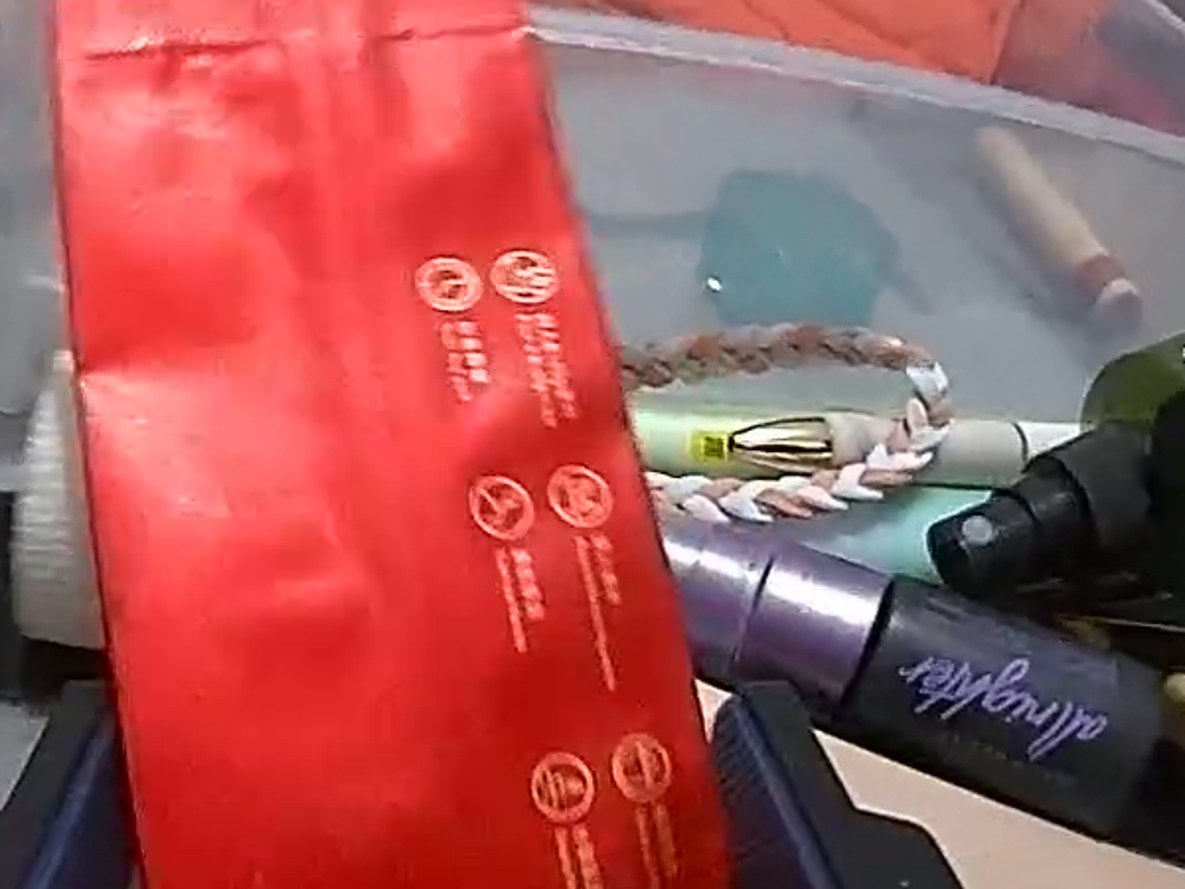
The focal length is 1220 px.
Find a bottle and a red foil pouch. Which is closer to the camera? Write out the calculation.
Bottle: at (986, 700), depth ≈ 14.3 cm
Red foil pouch: at (405, 692), depth ≈ 10.6 cm
Depths: 10.6 < 14.3
Closer: red foil pouch
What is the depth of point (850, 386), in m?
0.188
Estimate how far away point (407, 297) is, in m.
0.119
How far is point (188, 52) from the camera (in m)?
0.124
